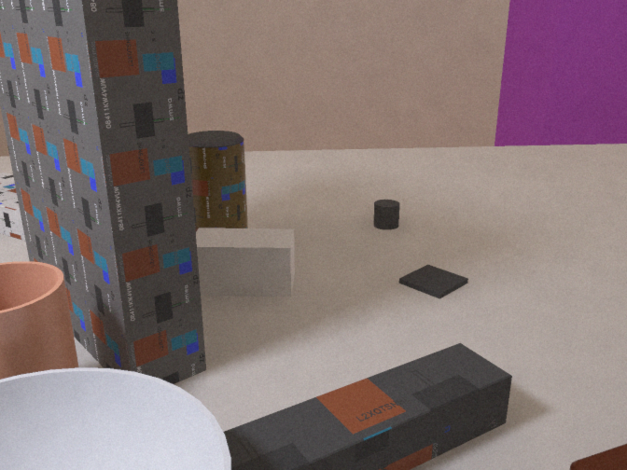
1. Range to the can located at (218, 179)?
Approximately 62.1 cm.
2. The tile located at (433, 281) and the cap located at (386, 214): which one is nearer to the camera?
The tile.
3. Compute the depth of the block located at (245, 261) in camera coordinates.
Approximately 54.8 cm.
4. For this image, determine the depth of the spot at (419, 286).
Approximately 56.8 cm.
